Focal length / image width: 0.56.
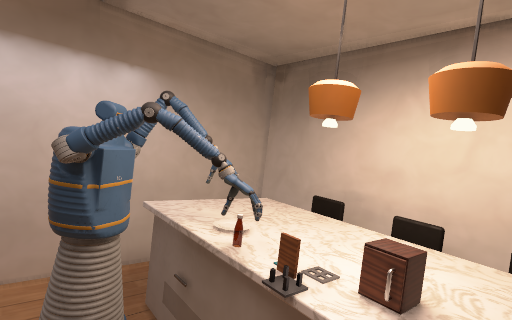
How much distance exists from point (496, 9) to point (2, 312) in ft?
14.312

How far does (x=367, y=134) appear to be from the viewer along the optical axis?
3.138 m

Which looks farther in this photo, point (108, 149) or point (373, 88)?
point (373, 88)

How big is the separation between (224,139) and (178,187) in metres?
0.875

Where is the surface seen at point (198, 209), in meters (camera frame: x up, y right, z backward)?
(-0.411, -0.477, -2.424)

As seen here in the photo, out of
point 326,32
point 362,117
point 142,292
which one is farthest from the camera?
point 362,117

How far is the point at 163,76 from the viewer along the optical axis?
3296 millimetres

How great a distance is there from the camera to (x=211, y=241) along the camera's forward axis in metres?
1.677

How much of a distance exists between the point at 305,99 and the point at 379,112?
41.65 inches

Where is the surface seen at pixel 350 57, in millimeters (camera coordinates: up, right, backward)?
(1178, 1086, -3359)

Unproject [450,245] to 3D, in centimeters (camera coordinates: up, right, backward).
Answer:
(-72.9, 165.8, -249.1)

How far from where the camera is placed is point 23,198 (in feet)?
8.577

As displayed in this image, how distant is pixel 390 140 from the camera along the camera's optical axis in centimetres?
294.3

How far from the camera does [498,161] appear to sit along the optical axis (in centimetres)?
228.2

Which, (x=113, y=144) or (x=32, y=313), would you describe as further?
(x=32, y=313)

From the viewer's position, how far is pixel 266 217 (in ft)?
7.957

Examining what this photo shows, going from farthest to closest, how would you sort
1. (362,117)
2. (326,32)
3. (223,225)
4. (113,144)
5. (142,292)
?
(362,117), (326,32), (142,292), (223,225), (113,144)

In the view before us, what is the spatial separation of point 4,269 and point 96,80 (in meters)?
1.892

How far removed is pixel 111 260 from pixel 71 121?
5.520ft

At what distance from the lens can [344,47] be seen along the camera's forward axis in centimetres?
328.6

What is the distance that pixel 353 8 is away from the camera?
241.3 centimetres

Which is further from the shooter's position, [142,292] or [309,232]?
[142,292]

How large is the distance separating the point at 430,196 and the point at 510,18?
60.37 inches
